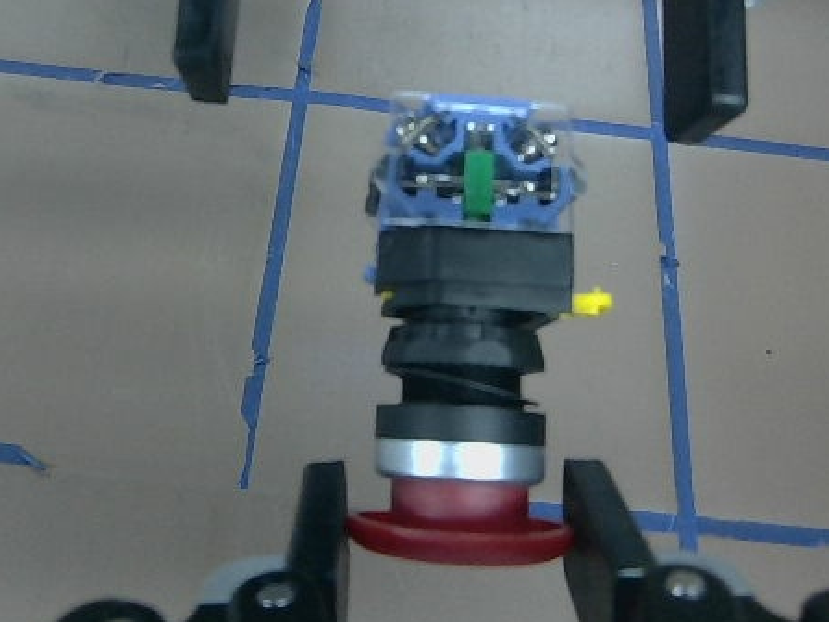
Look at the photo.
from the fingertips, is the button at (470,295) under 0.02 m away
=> no
